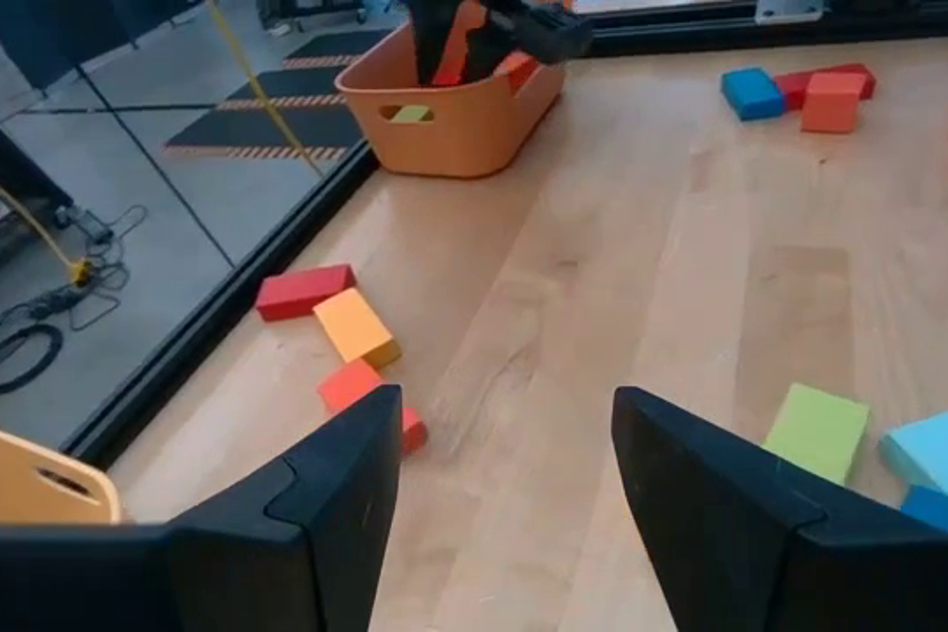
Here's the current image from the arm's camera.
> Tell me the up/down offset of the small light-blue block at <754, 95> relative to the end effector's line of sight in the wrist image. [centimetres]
Up: 7.0 centimetres
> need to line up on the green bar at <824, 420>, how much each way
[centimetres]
Right: 13.6 centimetres and down: 5.8 centimetres
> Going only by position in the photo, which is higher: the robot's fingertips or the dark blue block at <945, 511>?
The robot's fingertips
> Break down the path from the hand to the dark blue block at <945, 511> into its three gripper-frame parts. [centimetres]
Right: 14.5 centimetres, down: 6.2 centimetres and forward: 5.1 centimetres
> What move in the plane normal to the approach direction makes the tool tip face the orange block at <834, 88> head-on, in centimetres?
Right: 23.8 centimetres and up: 7.3 centimetres
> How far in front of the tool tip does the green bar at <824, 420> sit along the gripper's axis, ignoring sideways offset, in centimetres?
10.1 centimetres
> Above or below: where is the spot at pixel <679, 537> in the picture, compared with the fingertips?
Below
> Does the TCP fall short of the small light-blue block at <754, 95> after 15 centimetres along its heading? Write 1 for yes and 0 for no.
1
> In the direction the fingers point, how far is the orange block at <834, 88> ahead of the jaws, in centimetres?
30.5 centimetres
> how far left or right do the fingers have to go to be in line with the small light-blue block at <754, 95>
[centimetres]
Right: 20.9 centimetres
